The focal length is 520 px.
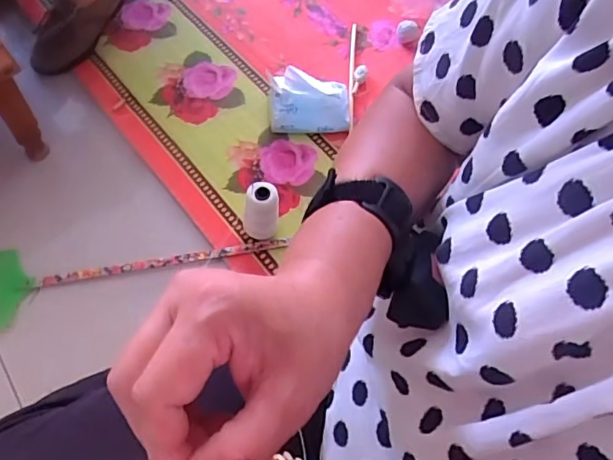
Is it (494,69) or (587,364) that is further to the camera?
(494,69)

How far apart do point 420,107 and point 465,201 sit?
0.089m

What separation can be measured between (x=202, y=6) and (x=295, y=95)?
0.325m

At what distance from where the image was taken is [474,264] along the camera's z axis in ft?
0.921

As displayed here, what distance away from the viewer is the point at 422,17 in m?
1.036

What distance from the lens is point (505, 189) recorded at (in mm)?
277

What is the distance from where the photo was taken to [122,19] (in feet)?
3.146

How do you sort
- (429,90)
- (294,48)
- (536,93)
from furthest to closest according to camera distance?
(294,48)
(429,90)
(536,93)

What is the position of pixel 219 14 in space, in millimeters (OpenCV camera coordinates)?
(-176, -439, 1011)

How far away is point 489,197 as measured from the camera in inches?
11.24

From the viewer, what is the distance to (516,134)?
0.269 m

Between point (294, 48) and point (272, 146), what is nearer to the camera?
point (272, 146)

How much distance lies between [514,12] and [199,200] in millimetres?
638

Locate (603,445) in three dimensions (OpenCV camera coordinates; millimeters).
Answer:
(121, 88, 231)

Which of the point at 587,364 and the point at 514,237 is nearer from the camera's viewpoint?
the point at 587,364

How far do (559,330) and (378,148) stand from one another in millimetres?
167

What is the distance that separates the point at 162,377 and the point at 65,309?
627 millimetres

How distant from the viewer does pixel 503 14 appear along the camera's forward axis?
289 mm

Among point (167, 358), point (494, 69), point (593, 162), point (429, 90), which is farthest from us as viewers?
point (429, 90)

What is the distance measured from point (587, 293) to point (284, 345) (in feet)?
0.394

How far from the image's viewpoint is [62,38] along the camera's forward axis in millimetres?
866

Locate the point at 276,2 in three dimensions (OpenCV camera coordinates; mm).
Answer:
(-61, -468, 1028)

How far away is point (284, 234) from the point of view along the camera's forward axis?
2.733 feet
